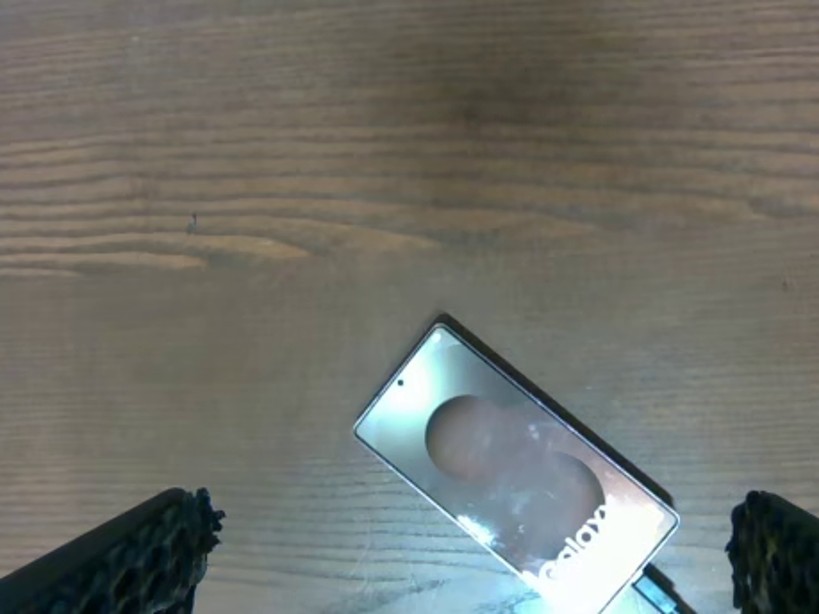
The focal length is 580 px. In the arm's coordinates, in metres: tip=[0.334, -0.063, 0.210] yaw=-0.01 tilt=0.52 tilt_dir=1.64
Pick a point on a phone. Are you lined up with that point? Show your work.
Phone: pixel (477, 439)
Spot straight below the gripper: (486, 413)
Error right in the image ≈ -0.005 m
Error up in the image ≈ -0.014 m
Image right, in the arm's axes = (cos(yaw), sin(yaw)) = (cos(-0.01), sin(-0.01)) = (1.000, -0.010)
Image up, in the arm's axes = (-sin(yaw), cos(yaw)) = (0.010, 1.000)
Move = error right × image right + error up × image up = -0.005 × (1.000, -0.010) + (-0.014) × (0.010, 1.000) = (-0.005, -0.014) m
Target = tip + move = (0.334, -0.063) + (-0.005, -0.014) = (0.329, -0.077) m
Length of the move = √((-0.005)² + (-0.014)²) = 0.015 m
Lined up (within 0.02 m)? 0.015 < 0.02, so yes
